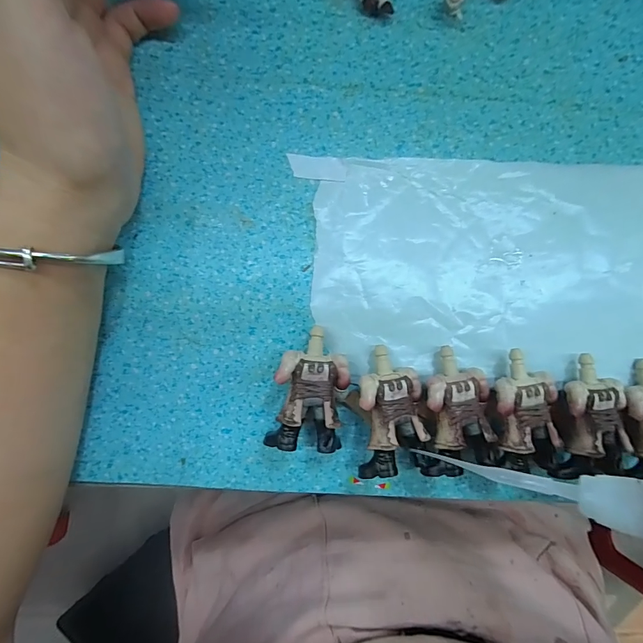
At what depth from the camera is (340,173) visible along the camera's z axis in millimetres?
194

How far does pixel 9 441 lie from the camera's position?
147 millimetres

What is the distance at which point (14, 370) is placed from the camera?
0.14 m

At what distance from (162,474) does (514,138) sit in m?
0.26

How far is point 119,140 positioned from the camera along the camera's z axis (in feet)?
0.49

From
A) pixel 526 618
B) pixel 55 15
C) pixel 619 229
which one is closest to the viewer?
pixel 55 15

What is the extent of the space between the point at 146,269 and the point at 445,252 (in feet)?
0.51

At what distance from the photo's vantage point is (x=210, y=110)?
7.58 inches

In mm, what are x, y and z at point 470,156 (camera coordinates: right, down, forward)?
(78, -86, 197)

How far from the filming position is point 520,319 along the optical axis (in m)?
0.20

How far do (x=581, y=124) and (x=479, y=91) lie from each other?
0.06 meters

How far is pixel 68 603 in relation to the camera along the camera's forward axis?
0.85 m

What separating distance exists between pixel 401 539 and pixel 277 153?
0.924 feet

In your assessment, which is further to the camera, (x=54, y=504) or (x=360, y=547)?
(x=360, y=547)

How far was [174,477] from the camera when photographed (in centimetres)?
19.7

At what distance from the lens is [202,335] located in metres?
0.20

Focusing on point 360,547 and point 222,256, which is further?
point 360,547

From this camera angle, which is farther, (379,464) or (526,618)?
(526,618)

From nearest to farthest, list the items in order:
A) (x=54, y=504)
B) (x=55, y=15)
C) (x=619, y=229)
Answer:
(x=55, y=15) → (x=54, y=504) → (x=619, y=229)

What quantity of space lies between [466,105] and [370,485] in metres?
0.21

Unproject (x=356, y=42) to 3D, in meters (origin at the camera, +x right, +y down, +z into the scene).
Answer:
(0.018, -0.143, 0.193)

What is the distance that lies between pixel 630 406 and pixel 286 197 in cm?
20.5

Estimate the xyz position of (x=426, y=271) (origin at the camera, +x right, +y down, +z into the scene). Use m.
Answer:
(0.055, -0.026, 0.197)
